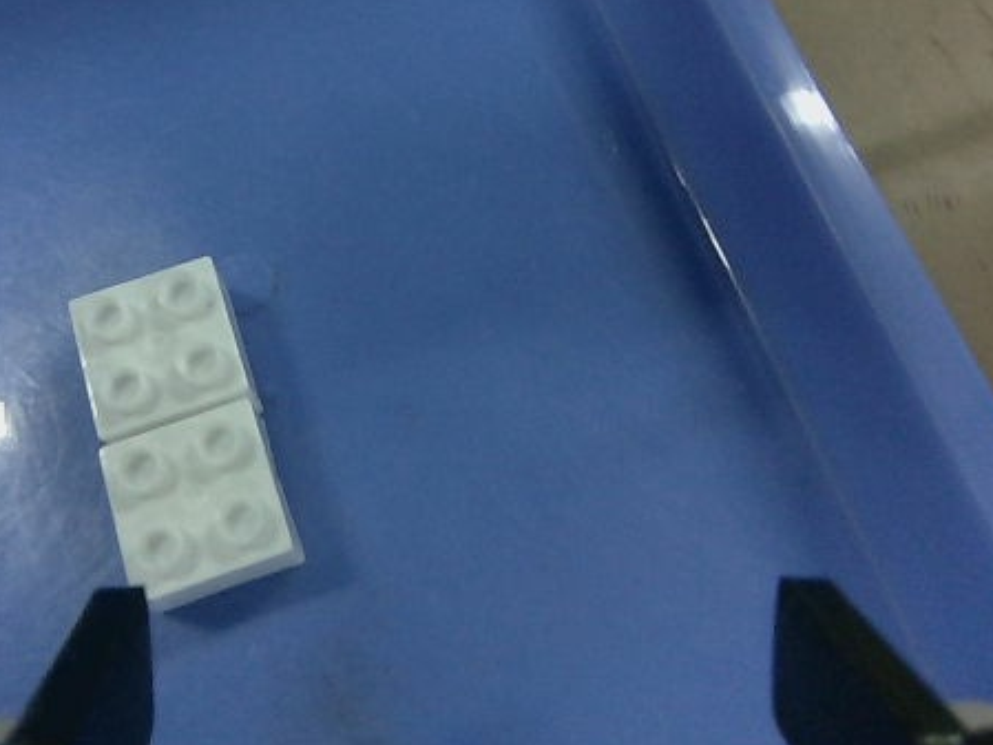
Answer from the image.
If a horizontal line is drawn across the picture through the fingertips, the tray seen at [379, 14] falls above it.
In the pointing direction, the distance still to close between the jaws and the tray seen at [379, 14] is 0.122 meters.
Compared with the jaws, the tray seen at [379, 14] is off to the left.
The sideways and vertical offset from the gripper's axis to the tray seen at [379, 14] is 0.013 meters left and 0.107 meters up.
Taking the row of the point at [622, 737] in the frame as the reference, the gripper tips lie above it.
